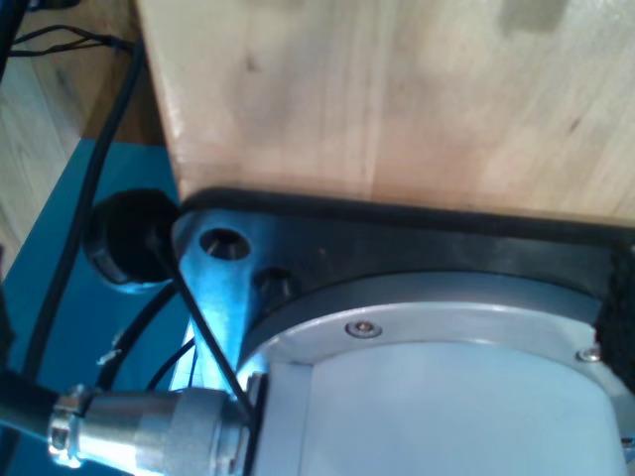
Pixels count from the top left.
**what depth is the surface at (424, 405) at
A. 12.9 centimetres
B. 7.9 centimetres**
A

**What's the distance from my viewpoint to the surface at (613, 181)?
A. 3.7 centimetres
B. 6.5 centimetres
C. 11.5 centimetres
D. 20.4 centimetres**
C

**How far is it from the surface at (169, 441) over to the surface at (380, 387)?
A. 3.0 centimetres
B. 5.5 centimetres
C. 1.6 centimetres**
B

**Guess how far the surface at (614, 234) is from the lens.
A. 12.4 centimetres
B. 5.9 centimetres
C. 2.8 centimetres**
A

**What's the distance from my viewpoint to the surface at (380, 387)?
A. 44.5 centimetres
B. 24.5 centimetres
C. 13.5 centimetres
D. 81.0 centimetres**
C

